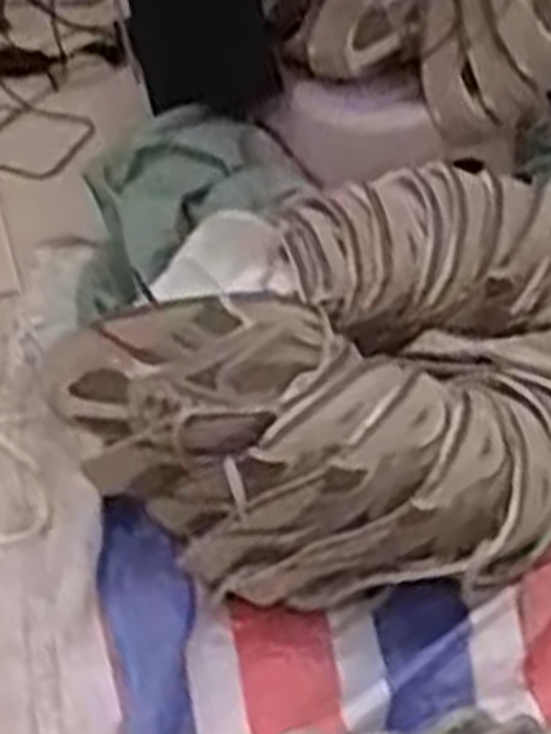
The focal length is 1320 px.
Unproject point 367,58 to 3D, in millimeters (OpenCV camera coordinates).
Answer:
(89, -288, 1292)

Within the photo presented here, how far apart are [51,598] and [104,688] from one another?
0.117 metres

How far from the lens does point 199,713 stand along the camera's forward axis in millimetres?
1010

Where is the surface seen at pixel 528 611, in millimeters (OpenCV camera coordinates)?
(200, 193, 1021)

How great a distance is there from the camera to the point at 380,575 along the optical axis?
3.320 feet

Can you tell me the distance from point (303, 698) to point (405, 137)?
56.3 cm

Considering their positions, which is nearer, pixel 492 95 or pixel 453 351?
pixel 453 351

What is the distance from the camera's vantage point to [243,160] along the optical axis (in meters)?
1.272

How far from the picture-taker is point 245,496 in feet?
3.314

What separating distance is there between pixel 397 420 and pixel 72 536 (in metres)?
0.328

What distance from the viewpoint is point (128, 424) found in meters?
1.060

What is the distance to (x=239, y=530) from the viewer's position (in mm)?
1025

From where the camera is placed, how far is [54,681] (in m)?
1.057

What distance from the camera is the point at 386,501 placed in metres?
0.965

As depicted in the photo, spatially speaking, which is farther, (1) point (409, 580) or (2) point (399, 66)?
(2) point (399, 66)

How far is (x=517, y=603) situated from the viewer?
101.9 centimetres

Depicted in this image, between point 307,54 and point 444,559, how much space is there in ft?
1.731

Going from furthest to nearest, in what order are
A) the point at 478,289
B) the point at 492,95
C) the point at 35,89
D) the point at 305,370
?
the point at 35,89 > the point at 492,95 > the point at 478,289 > the point at 305,370

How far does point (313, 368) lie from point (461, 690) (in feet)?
0.892

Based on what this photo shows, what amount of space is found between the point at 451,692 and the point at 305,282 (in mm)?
357

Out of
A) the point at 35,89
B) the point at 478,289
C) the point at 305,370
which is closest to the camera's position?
the point at 305,370

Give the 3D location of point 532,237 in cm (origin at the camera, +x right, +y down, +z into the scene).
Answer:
(22.0, -11.0, 113.6)

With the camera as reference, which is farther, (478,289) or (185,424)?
(478,289)
